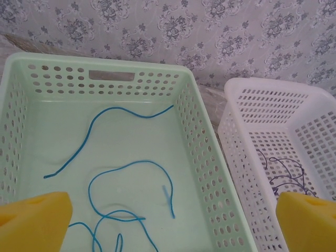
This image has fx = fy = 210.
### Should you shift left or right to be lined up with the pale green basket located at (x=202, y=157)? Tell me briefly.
Right, no doubt.

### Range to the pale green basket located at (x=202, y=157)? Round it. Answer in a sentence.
The camera is 0.30 m from the pale green basket located at (x=202, y=157).

